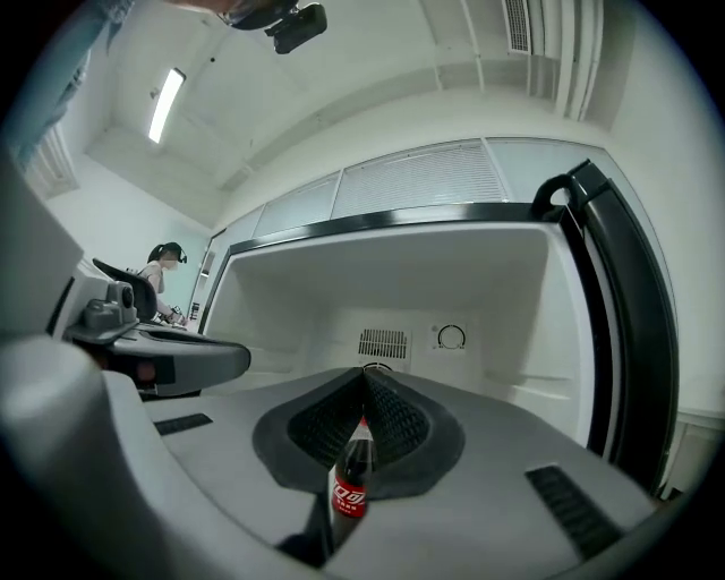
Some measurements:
From the lens, pixel x=312, y=199 is about 1.34 metres away.
Along the camera's viewing axis, pixel x=303, y=214 is 1.32 metres out.
The range from the camera to pixel x=428, y=160 is 0.95 metres.
As the crow flies, pixel x=378, y=199 to pixel x=312, y=199 is 0.65 metres.
